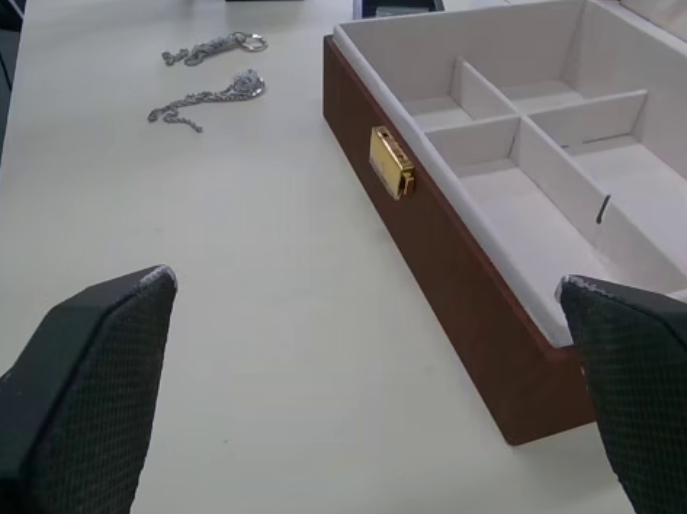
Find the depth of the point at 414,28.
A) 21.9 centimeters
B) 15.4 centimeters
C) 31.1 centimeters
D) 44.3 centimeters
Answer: C
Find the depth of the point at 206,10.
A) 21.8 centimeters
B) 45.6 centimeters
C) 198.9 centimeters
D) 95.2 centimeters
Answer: B
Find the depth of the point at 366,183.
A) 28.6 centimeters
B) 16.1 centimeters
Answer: A
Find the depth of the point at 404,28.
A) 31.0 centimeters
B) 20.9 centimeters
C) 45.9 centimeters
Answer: A
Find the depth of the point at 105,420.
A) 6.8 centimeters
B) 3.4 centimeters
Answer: A
